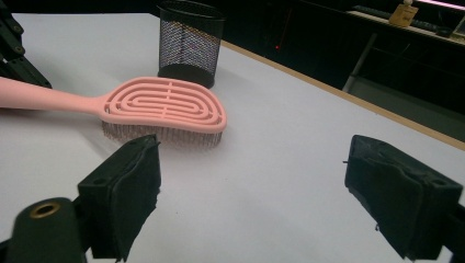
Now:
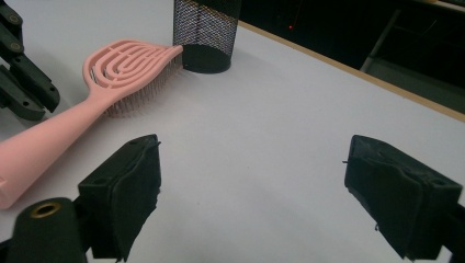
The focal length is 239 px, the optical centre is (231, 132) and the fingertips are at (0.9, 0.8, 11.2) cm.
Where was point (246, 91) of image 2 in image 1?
[228, 108]
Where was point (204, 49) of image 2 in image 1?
[188, 69]
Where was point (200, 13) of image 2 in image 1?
[184, 35]
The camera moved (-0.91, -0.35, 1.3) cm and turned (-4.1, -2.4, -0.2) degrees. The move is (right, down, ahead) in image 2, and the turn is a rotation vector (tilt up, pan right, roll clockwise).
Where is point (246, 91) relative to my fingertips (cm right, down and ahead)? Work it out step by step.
Same point in image 1: (228, 108)
Lens distortion: small
With the camera's turn undone = (228, 108) rotated by (4.1, 2.4, 0.2) degrees = (238, 91)
Parallax in x = 238 - 246 = -8 px, too small to triangulate
Estimated depth ≈ 29.5 cm
Right of the camera = (x - centre x) × depth / focal length = (246 - 231) × 29.5 / 239 = 1.9 cm
Down from the camera = (y - centre y) × depth / focal length = (91 - 132) × 29.5 / 239 = -5.1 cm
Offset = (right, down, depth) - fingertips = (1.9, -5.1, 29.5) - (0.9, 0.8, 11.2) = (1.0, -5.9, 18.3) cm
Would the fingertips close on that exact spot? no
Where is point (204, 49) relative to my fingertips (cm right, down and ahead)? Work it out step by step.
Same point in image 1: (188, 69)
Lens distortion: small
With the camera's turn undone = (188, 69) rotated by (4.1, 2.4, 0.2) degrees = (198, 51)
Parallax in x = 198 - 204 = -6 px, too small to triangulate
Estimated depth ≈ 29.2 cm
Right of the camera = (x - centre x) × depth / focal length = (204 - 231) × 29.2 / 239 = -3.3 cm
Down from the camera = (y - centre y) × depth / focal length = (49 - 132) × 29.2 / 239 = -10.1 cm
Offset = (right, down, depth) - fingertips = (-3.3, -10.1, 29.2) - (0.9, 0.8, 11.2) = (-4.2, -10.9, 18.0) cm
Would the fingertips close on that exact spot? no
